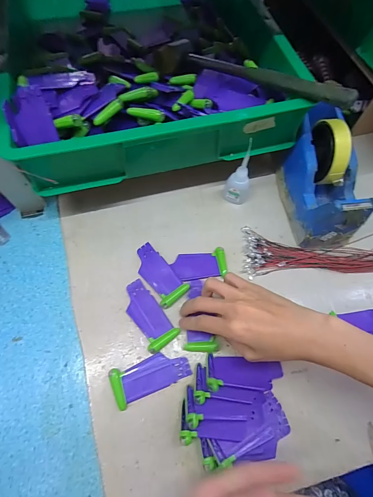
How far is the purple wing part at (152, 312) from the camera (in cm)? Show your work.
Edges: (126, 286), (170, 342)
True size ≈ 9.0 cm
Size in the image = √((170 - 126)² + (342 - 286)²) = 71 px
Focal length ≈ 270 px
Depth = focal length · true size / size in the image = 270 · 9.0 / 71 = 34.2 cm
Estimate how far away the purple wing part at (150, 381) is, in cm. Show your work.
Edges: (112, 392), (189, 364)
True size ≈ 9.6 cm
Size in the image = √((189 - 112)² + (392 - 364)²) = 82 px
Depth = focal length · true size / size in the image = 270 · 9.6 / 82 = 31.6 cm
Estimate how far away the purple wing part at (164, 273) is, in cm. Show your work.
Edges: (137, 249), (183, 296)
True size ≈ 8.7 cm
Size in the image = √((183 - 137)² + (296 - 249)²) = 66 px
Depth = focal length · true size / size in the image = 270 · 8.7 / 66 = 35.6 cm
